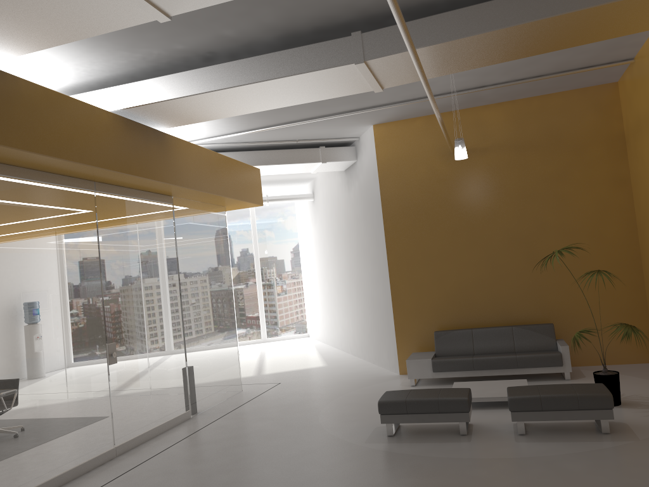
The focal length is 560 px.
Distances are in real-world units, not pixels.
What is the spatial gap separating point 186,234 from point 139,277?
1.40 metres

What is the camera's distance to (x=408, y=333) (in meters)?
9.91

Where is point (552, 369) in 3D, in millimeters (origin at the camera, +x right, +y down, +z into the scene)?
(3345, 1847, 8252)

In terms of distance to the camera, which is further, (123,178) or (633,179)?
(633,179)

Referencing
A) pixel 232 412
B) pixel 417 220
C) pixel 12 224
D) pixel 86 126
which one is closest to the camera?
pixel 12 224

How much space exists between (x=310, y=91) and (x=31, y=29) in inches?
117

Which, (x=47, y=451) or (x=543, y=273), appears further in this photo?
(x=543, y=273)

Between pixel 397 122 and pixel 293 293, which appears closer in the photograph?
pixel 397 122

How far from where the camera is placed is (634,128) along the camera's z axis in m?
8.41

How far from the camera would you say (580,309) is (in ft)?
29.9

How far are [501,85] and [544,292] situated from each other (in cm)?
344

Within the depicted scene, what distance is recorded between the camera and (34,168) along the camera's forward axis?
5847mm

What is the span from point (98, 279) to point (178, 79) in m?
2.53

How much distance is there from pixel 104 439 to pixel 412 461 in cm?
354

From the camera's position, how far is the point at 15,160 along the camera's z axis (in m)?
5.47

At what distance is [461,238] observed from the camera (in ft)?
31.8

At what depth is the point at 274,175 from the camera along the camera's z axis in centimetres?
1417

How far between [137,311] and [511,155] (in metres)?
6.43

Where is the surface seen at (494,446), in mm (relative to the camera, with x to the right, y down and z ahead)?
(1705, 2037, 5653)

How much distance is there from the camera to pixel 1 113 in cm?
497

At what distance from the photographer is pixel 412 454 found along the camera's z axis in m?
5.65

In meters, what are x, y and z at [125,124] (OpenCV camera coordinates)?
(-2.37, -1.41, 6.68)

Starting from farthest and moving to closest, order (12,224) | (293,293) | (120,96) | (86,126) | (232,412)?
(293,293), (232,412), (120,96), (86,126), (12,224)
